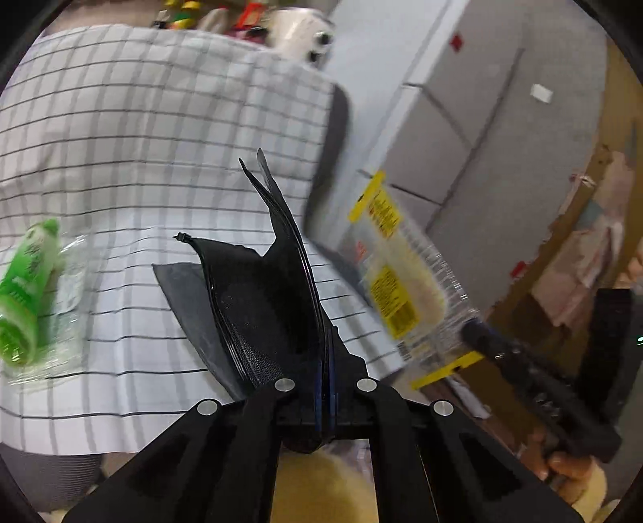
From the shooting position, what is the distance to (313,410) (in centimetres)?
7.0

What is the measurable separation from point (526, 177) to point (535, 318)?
0.550 metres

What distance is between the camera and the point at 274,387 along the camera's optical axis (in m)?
0.078

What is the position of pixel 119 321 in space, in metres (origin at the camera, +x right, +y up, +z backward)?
(-0.203, -0.047, -0.182)

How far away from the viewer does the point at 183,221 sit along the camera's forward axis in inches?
14.69

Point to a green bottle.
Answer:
(28, 289)

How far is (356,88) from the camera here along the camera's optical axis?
0.544m

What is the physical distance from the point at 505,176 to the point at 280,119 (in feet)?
2.956

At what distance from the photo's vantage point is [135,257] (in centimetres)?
26.7

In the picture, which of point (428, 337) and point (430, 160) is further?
point (430, 160)

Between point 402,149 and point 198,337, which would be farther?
point 402,149

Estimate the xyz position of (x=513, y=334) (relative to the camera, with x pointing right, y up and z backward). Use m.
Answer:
(0.739, -0.233, -0.737)

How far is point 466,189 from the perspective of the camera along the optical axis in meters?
0.880

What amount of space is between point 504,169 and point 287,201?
0.895 metres

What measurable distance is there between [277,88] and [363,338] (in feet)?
1.444

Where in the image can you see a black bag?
(256,306)

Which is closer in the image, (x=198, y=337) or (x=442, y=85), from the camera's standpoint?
(x=198, y=337)

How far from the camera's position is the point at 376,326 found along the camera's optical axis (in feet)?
1.186

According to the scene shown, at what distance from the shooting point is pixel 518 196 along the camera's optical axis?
2.373 ft
